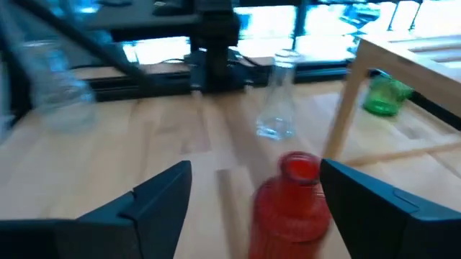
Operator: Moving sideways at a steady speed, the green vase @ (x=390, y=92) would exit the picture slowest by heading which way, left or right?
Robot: Left
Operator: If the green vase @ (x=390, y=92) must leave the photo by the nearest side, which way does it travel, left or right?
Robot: Right
